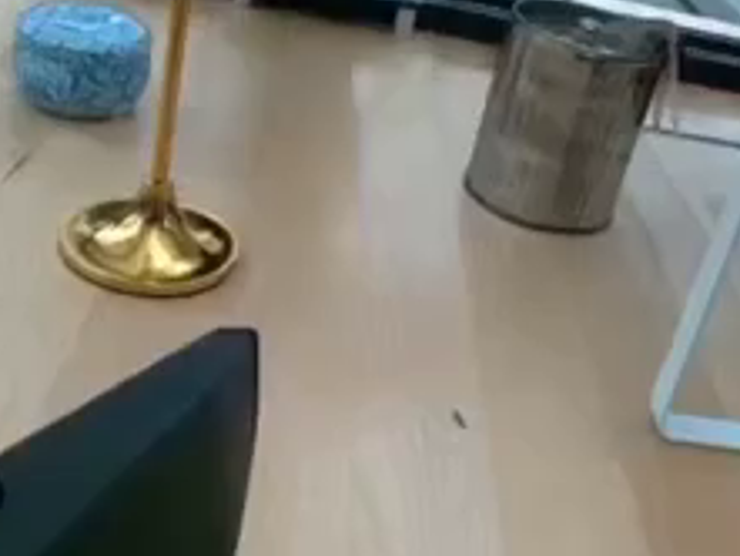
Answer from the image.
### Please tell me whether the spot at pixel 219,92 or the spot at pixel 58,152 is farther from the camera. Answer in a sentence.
Of the spot at pixel 219,92 and the spot at pixel 58,152, the more remote from the camera is the spot at pixel 219,92.

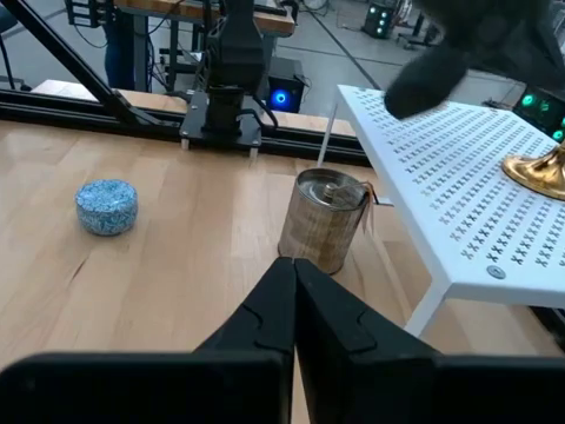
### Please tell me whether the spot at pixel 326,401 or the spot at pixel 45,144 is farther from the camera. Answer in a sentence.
Of the spot at pixel 326,401 and the spot at pixel 45,144, the more remote from the camera is the spot at pixel 45,144.

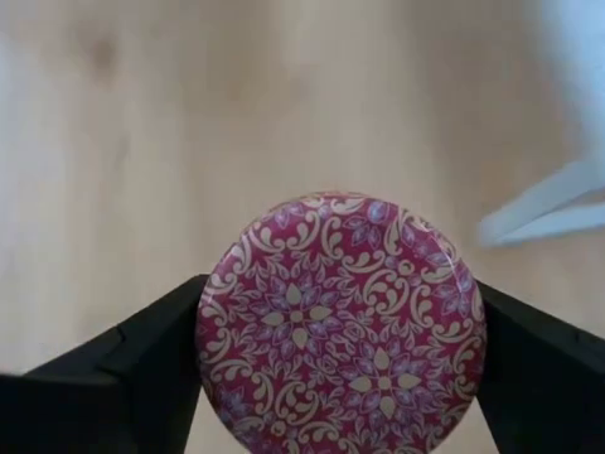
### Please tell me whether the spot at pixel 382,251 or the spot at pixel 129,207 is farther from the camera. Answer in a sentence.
Of the spot at pixel 382,251 and the spot at pixel 129,207, the more remote from the camera is the spot at pixel 129,207.

